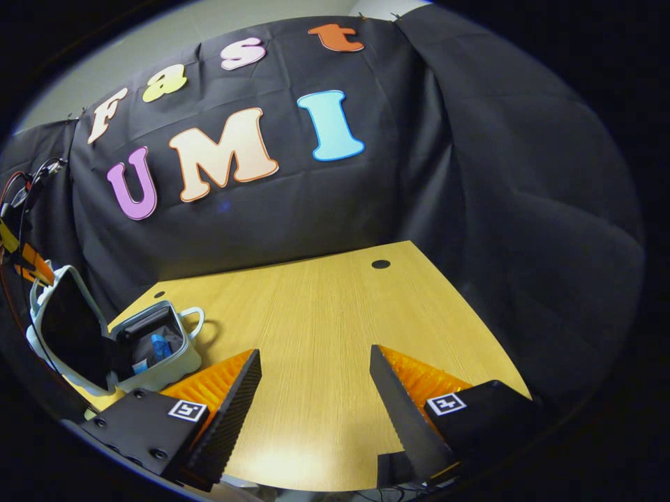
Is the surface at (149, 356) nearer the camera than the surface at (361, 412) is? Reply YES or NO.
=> NO
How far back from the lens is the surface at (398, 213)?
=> About 30.0 in from the camera.
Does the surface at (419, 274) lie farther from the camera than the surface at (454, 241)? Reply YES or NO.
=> NO
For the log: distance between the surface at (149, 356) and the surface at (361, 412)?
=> 20.2 in
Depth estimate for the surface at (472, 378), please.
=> Its depth is about 9.6 in.
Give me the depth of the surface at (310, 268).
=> The camera is 28.6 in from the surface at (310, 268).
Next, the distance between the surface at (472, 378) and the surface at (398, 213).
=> The distance is about 25.2 in.
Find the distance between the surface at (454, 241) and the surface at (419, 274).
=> About 14.7 in.
